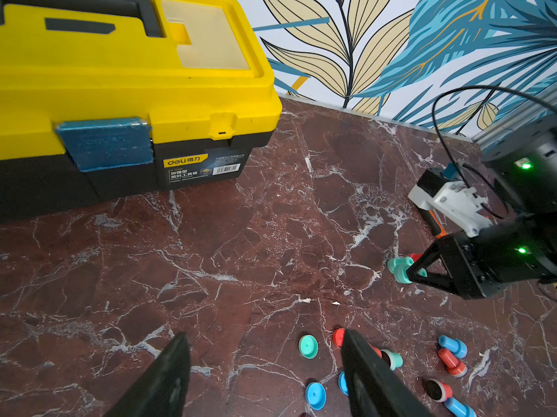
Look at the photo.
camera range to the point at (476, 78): 615 millimetres
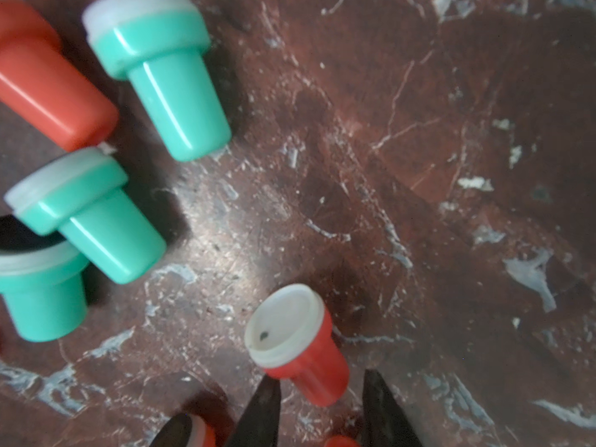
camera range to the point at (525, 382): 103 millimetres
